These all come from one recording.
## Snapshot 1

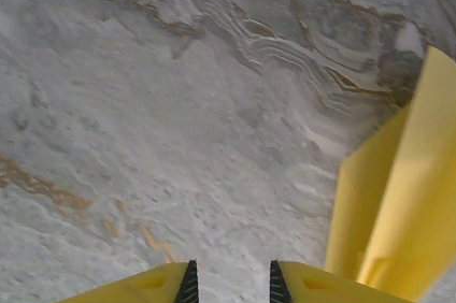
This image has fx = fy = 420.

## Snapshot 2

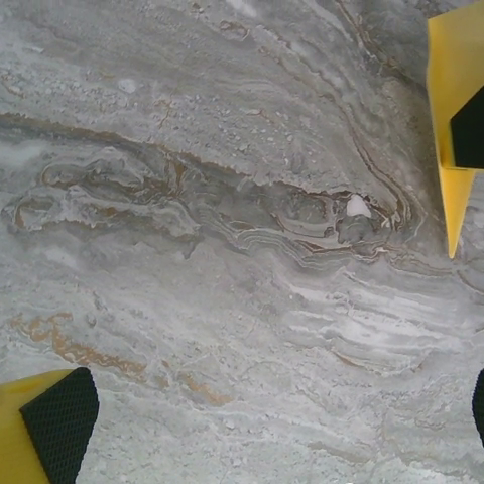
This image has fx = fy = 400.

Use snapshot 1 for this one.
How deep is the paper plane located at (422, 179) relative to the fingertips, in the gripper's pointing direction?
10.6 cm.
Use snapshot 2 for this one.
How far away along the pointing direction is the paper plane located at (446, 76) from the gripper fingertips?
25.3 cm.
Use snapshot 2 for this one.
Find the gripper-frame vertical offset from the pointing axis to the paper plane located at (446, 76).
5.7 cm up.
